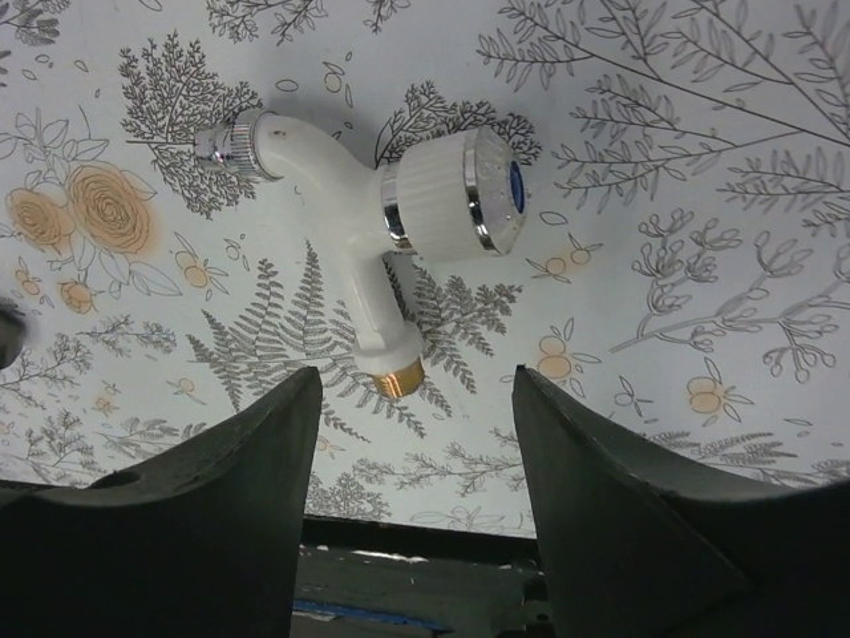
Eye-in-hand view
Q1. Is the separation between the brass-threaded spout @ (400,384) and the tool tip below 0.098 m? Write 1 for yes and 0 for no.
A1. 1

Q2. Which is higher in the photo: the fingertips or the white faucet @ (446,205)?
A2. the white faucet @ (446,205)

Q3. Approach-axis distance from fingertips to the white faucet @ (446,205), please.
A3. ~0.034 m

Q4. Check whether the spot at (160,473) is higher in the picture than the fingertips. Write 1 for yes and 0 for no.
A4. 0

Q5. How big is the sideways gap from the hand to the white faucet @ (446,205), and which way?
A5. 0.009 m right

